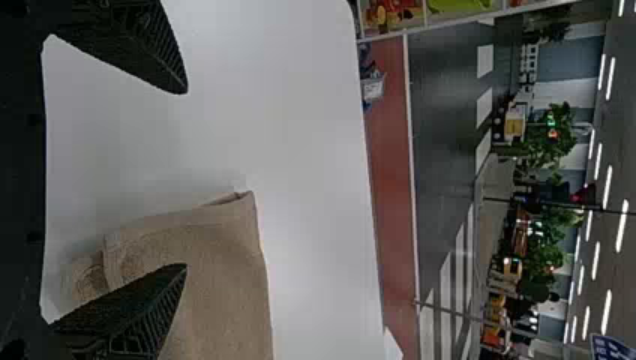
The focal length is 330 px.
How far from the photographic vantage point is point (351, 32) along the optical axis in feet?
1.668

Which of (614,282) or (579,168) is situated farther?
(579,168)

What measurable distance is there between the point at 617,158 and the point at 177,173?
34.568ft

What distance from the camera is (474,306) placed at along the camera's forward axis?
7.055 meters

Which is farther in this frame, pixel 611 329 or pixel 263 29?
pixel 611 329

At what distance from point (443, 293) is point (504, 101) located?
6951 mm

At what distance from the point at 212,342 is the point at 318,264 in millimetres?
205

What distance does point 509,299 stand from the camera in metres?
8.303

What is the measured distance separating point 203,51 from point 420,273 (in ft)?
12.884

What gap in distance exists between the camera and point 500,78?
837.6 centimetres

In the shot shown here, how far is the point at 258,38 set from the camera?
14.02 inches

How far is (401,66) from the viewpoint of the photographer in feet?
9.490

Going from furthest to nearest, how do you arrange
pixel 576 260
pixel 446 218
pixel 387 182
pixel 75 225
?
1. pixel 576 260
2. pixel 446 218
3. pixel 387 182
4. pixel 75 225

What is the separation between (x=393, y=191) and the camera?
2941 mm

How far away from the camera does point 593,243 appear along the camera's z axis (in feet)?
29.860

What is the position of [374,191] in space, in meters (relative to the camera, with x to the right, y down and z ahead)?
(0.446, 0.101, 2.593)

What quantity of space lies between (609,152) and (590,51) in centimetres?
430.5

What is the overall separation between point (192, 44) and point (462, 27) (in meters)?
5.365

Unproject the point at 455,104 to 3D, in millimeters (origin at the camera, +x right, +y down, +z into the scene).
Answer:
(1969, -1069, 4652)

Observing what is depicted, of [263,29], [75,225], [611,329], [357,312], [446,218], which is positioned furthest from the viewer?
[611,329]

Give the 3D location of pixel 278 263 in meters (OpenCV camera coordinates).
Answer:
(-0.051, 0.108, 0.416)

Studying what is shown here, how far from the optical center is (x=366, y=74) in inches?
82.87

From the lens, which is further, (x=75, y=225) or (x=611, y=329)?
(x=611, y=329)
